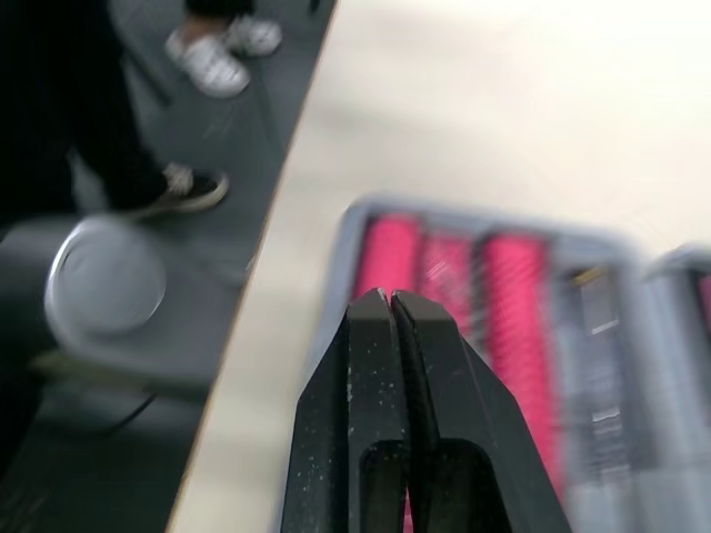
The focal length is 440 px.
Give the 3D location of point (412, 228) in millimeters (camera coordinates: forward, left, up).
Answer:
(173, -22, 16)

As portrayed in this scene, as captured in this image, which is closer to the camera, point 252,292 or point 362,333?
point 362,333

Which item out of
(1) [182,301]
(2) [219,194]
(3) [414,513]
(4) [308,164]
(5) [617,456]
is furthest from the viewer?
(2) [219,194]

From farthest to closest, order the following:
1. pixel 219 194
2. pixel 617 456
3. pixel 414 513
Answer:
pixel 219 194 > pixel 617 456 > pixel 414 513

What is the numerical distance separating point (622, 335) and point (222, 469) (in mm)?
147

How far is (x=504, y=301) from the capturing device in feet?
0.527

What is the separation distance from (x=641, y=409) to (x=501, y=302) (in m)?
0.055

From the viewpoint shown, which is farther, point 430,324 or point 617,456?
point 617,456

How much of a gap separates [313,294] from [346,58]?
0.563 ft

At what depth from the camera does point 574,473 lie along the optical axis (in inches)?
5.38

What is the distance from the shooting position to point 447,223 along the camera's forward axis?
17.5 cm

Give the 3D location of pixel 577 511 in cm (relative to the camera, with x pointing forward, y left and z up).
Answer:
(12.4, -6.3, -7.0)

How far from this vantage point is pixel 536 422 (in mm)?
136

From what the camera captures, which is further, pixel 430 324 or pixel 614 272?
pixel 614 272

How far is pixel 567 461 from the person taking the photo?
0.143 metres

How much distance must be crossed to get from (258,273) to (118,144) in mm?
858

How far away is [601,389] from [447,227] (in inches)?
3.16

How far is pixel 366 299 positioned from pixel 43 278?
20.8 centimetres

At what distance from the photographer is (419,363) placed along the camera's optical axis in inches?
2.63

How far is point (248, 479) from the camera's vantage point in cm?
14.1

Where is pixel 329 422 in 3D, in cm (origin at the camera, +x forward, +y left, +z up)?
(6.1, 0.4, -2.2)

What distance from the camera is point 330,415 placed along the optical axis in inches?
2.45

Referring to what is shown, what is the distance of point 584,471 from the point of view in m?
0.138
